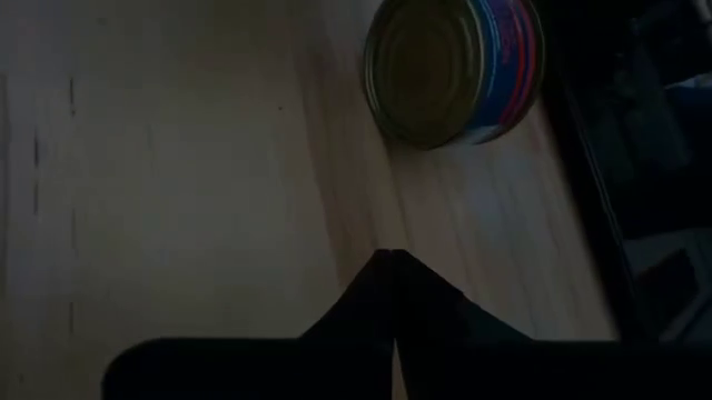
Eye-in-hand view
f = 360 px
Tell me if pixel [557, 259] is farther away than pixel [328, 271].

Yes.

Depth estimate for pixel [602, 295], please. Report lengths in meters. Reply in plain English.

Pixel [602, 295] sits about 0.312 meters away.

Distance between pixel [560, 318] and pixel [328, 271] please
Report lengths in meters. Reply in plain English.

I get 0.198 meters.

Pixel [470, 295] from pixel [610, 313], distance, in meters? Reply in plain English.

Best guess: 0.189 meters.

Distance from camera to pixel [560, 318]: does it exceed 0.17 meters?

Yes.

